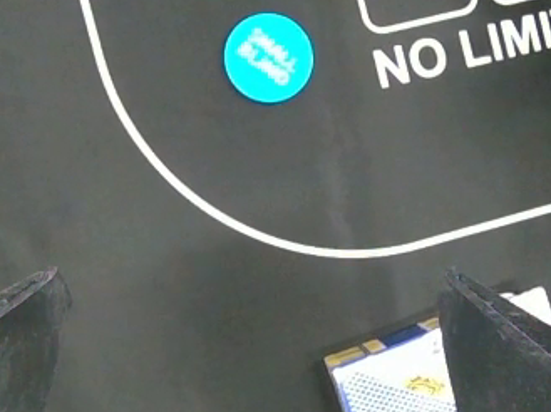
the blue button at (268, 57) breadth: 4.9 cm
